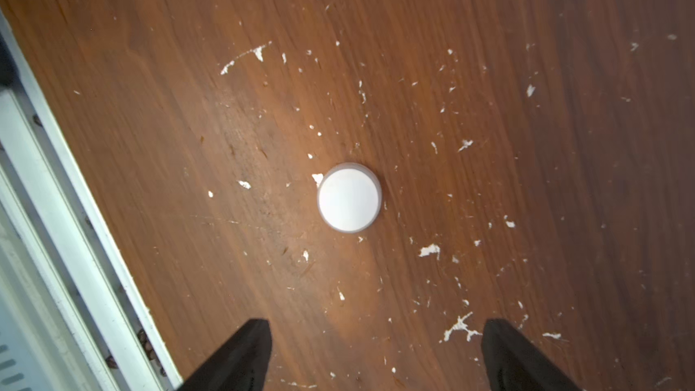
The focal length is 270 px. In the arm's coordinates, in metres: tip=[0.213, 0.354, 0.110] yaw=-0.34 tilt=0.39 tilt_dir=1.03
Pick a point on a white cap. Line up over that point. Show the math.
White cap: pixel (350, 191)
Spot straight below the gripper: (356, 245)
Gap right in the picture ≈ -0.004 m
Gap up in the picture ≈ 0.037 m
Picture right, in the arm's axes = (cos(yaw), sin(yaw)) = (cos(-0.34), sin(-0.34)) = (0.943, -0.333)
Picture up, in the arm's axes = (-sin(yaw), cos(yaw)) = (0.333, 0.943)
Move = gap right × picture right + gap up × picture up = -0.004 × (0.943, -0.333) + 0.037 × (0.333, 0.943) = (0.009, 0.036) m
Target = tip + move = (0.213, 0.354) + (0.009, 0.036) = (0.222, 0.390) m
Distance to move = √(0.009² + 0.036²) = 0.037 m
Already lined up (within 0.02 m)? 0.037 ≥ 0.02, so no
